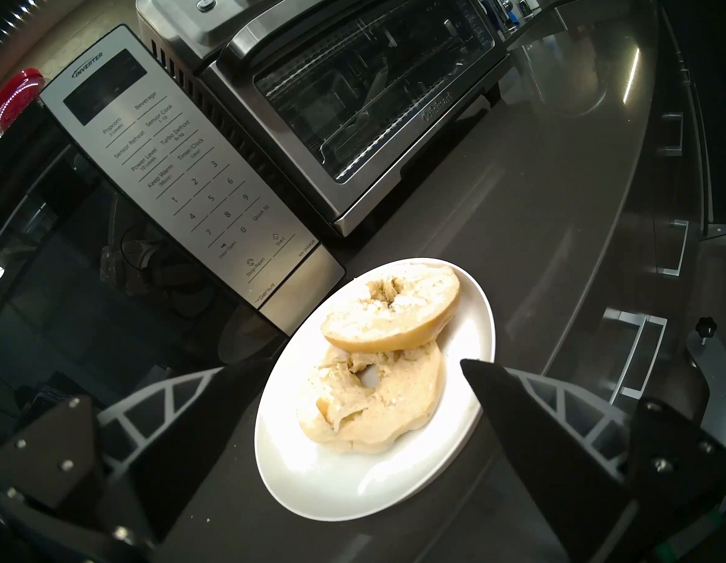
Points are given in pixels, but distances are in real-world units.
- Distance (the spot at (x=533, y=316), the spot at (x=402, y=126)): 0.27 m
- farther from camera (the spot at (x=238, y=318) vs the spot at (x=402, y=126)): The spot at (x=402, y=126)
- depth reading for the spot at (x=432, y=237): 0.28 m
- depth of the spot at (x=631, y=128): 0.21 m
- less depth (the spot at (x=634, y=342) vs the spot at (x=533, y=316)): The spot at (x=533, y=316)
- measured distance the spot at (x=238, y=318) to the spot at (x=522, y=72): 0.58 m
